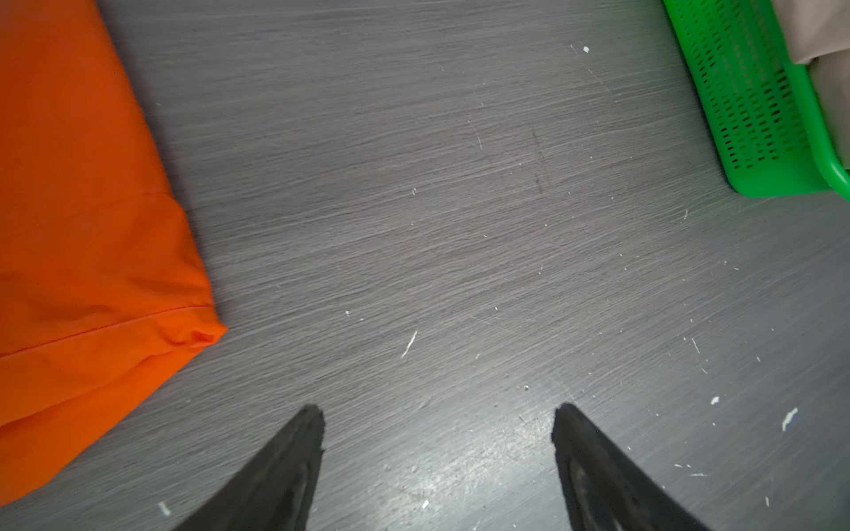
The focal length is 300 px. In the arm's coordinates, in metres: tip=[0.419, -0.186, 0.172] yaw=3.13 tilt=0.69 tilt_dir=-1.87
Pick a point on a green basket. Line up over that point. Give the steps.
Green basket: at (754, 89)
Spot straight below the gripper: (387, 360)
Offset right in the picture ≈ 0.365 m
Offset up in the picture ≈ 0.246 m
Picture right, in the arm's axes = (cos(yaw), sin(yaw)) = (cos(3.13), sin(3.13)) = (-1.000, 0.012)
Picture up, in the arm's axes = (-sin(yaw), cos(yaw)) = (-0.012, -1.000)
Move = offset right × picture right + offset up × picture up = 0.365 × (-1.000, 0.012) + 0.246 × (-0.012, -1.000) = (-0.368, -0.242) m
Target = tip + move = (0.419, -0.186) + (-0.368, -0.242) = (0.051, -0.428) m
Distance to move = √((-0.368)² + (-0.242)²) = 0.440 m
Lined up to begin with (within 0.02 m)? 0.440 ≥ 0.02, so no
